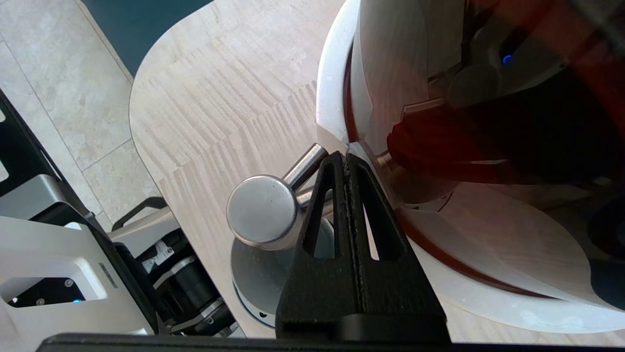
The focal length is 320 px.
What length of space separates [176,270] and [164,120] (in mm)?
636

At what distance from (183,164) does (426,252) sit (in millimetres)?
342

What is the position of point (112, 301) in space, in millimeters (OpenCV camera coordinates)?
(-239, 146, 374)

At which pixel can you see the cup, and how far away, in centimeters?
[259,269], 21.4 centimeters

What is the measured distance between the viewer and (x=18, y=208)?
1.415ft

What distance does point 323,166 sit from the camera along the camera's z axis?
0.114 metres

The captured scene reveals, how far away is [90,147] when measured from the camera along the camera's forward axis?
4.327 feet

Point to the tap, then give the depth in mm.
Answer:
(262, 210), 106 mm

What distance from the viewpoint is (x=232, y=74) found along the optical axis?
41.9 cm

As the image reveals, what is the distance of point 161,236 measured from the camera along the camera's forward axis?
2.996 feet

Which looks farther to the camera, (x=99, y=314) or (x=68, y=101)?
(x=68, y=101)

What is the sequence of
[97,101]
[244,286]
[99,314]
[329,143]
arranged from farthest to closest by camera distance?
1. [97,101]
2. [99,314]
3. [244,286]
4. [329,143]

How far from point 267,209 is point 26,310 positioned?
27.9cm

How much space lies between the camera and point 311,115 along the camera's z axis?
1.308 feet

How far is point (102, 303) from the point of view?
1.161 feet

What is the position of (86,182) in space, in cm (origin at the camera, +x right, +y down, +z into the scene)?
(-92.8, 1.9, 128.3)

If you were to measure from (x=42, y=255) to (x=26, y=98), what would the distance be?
154.1 centimetres

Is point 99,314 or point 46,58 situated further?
point 46,58

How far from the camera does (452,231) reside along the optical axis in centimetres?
11.6
